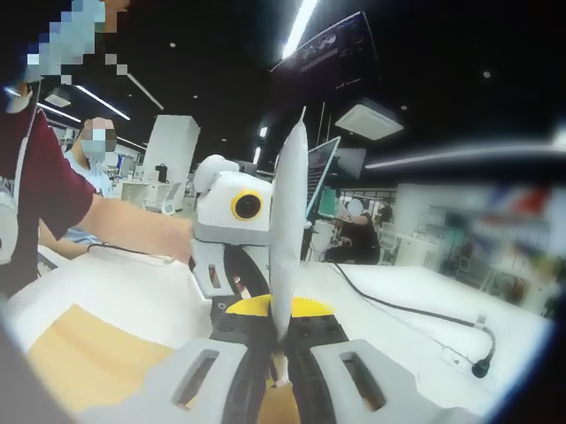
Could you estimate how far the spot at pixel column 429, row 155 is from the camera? 116.3 inches
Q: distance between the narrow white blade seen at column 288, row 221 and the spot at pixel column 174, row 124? 200.5 inches
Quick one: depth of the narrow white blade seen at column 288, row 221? 2.5 inches
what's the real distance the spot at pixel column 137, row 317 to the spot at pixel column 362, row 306 14.3 inches
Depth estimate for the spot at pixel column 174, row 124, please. 149.6 inches
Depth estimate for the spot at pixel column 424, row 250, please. 98.0 inches
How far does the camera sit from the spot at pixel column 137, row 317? 5.6 inches
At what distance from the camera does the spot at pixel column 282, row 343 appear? 3.0 inches
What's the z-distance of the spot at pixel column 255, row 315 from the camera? 3.1 inches
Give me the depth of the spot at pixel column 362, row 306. 11.8 inches
